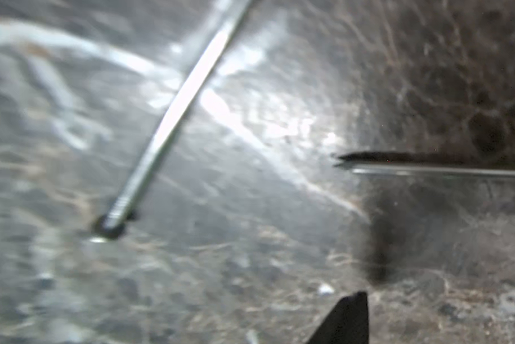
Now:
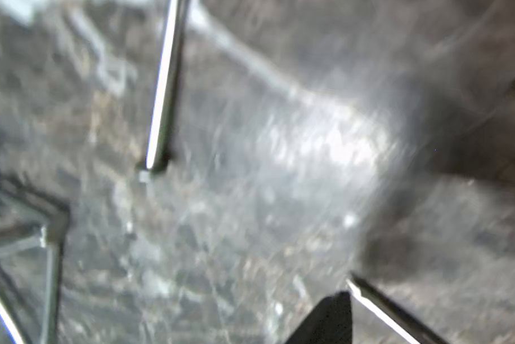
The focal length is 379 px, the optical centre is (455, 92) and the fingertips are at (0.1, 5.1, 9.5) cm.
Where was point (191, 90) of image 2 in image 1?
[180, 161]
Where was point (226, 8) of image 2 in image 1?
[247, 101]
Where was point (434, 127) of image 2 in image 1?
[429, 227]
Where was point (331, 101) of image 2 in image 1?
[337, 194]
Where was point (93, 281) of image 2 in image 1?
out of view
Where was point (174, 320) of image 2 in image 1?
out of view
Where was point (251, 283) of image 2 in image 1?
[195, 334]
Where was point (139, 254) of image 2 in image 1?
[51, 302]
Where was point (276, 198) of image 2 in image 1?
[250, 265]
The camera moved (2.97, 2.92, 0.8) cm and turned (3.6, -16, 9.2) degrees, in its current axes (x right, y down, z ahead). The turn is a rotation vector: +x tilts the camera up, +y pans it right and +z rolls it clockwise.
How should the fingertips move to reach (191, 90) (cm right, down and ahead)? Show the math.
Same point in image 1: (180, 161)
Lens distortion: small
Without the rotation = (180, 161) rotated by (-3.6, 16, -9.2) degrees = (328, 205)
Shift in x = 328 - 191 = 137 px
Pixels from centre = 328 - 455 = -127 px
Depth = (focal length * move right - pixels from centre * move ahead) / shift = (379 * 2.97 - (-127) * 0.8) / 137 = (1125.63 - (-101.6)) / 137 = 1227.23 / 137 = 9.0 cm
Right of the camera = (x - centre x) * depth / focal length = (191 - 455) * 9.0 / 379 = -6.3 cm
Down from the camera = (y - centre y) * depth / focal length = (90 - 92) * 9.0 / 379 = 0.0 cm
From the fingertips = (right, down, depth) - fingertips = (-6.3, 0.0, 9.0) - (0.1, 5.1, 9.5) = (-6.4, -5.1, -0.5) cm
Between the fingers? no
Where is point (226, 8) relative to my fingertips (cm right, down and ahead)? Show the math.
Same point in image 1: (247, 101)
Lens distortion: small
Without the rotation = (247, 101) rotated by (-3.6, 16, -9.2) degrees = (373, 145)
Shift in x = 373 - 226 = 147 px
Pixels from centre = 373 - 455 = -82 px
Depth = (focal length * move right - pixels from centre * move ahead) / shift = (379 * 2.97 - (-82) * 0.8) / 147 = (1125.63 - (-65.6)) / 147 = 1191.23 / 147 = 8.1 cm
Right of the camera = (x - centre x) * depth / focal length = (226 - 455) * 8.1 / 379 = -4.9 cm
Down from the camera = (y - centre y) * depth / focal length = (8 - 92) * 8.1 / 379 = -1.8 cm
From the fingertips = (right, down, depth) - fingertips = (-4.9, -1.8, 8.1) - (0.1, 5.1, 9.5) = (-5.0, -6.9, -1.4) cm
Between the fingers? no
